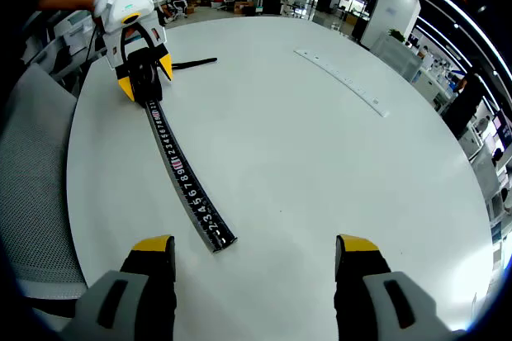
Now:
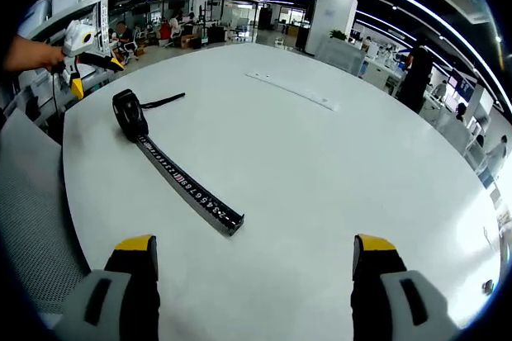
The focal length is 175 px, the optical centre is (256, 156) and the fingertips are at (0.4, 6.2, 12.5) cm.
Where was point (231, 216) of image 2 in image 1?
[223, 232]
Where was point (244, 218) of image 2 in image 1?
[239, 236]
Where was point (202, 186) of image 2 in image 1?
[200, 181]
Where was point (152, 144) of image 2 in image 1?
[161, 112]
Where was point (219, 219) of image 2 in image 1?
[207, 231]
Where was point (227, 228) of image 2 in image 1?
[213, 245]
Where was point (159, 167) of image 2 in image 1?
[160, 145]
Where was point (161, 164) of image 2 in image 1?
[162, 142]
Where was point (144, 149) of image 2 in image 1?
[151, 118]
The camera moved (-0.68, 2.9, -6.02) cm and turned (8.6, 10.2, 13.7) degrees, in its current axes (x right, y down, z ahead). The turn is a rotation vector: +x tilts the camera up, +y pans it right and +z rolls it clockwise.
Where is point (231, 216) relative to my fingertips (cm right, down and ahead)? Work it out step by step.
Same point in image 1: (223, 232)
Lens distortion: small
Corrected for the turn = (223, 232) rotated by (-8.6, -10.2, -13.7) degrees = (210, 280)
Parallax in y = 280 − 216 = 64 px
Pixels from centre = 280 − 156 = 124 px
Depth = (focal length × move down − pixels from centre × move ahead) ÷ parallax = (175 × 2.9 − 124 × (-6.02)) ÷ 64 = (507.5 − (-746.48)) ÷ 64 = 1253.98 ÷ 64 = 19.6 cm
Right of the camera ≈ -2.9 cm
Down from the camera ≈ 7.1 cm
From the fingertips = (right, down, depth) − fingertips = (-2.9, 7.1, 19.6) − (0.4, 6.2, 12.5) = (-3.3, 0.9, 7.1) cm
Between the fingers? no
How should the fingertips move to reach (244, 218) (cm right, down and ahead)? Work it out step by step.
Same point in image 1: (239, 236)
Lens distortion: small
Corrected for the turn = (239, 236) rotated by (-8.6, -10.2, -13.7) degrees = (229, 279)
Parallax in y = 279 − 218 = 61 px
Pixels from centre = 279 − 156 = 123 px
Depth = (focal length × move down − pixels from centre × move ahead) ÷ parallax = (175 × 2.9 − 123 × (-6.02)) ÷ 61 = (507.5 − (-740.46)) ÷ 61 = 1247.96 ÷ 61 = 20.5 cm
Right of the camera ≈ -1.5 cm
Down from the camera ≈ 7.6 cm
From the fingertips = (right, down, depth) − fingertips = (-1.5, 7.6, 20.5) − (0.4, 6.2, 12.5) = (-1.9, 1.4, 8.0) cm
Between the fingers? no
